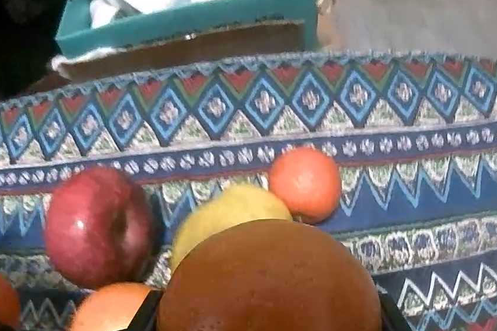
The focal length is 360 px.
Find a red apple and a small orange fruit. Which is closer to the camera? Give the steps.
Red apple: at (99, 218), depth ≈ 17.2 cm
Small orange fruit: at (305, 181), depth ≈ 20.3 cm
Compare the depths: 17.2 < 20.3
Answer: red apple
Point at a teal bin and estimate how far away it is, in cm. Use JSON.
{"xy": [295, 0], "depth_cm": 40.4}
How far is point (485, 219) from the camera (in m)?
0.219
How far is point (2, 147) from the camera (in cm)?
26.0
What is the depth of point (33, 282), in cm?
21.5
